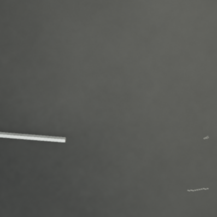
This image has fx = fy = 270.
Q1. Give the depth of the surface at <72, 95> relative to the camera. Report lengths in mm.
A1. 171 mm

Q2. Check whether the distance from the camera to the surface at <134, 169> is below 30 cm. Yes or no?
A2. Yes

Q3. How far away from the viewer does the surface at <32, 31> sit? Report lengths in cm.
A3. 16.1 cm

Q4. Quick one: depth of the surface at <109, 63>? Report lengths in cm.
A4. 16.7 cm

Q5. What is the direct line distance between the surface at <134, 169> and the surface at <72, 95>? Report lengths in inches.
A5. 2.6 in

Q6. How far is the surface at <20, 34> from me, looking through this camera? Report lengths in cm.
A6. 16.1 cm

